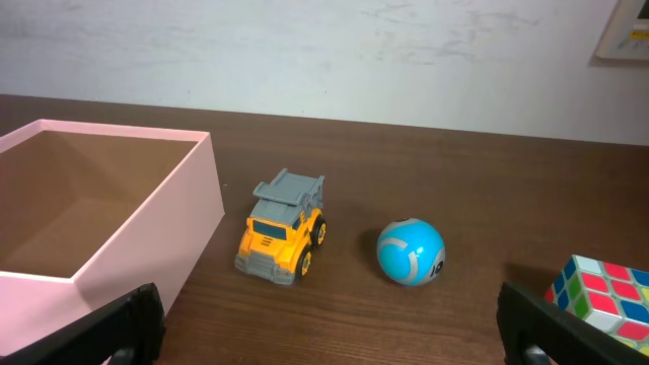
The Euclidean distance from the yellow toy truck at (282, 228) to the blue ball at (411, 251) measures 0.109 m.
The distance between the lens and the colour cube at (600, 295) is 0.230 m.
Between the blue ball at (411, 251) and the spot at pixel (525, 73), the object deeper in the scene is the spot at pixel (525, 73).
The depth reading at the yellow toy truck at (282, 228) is 0.277 m.
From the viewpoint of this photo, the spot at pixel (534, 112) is 0.560 m away.
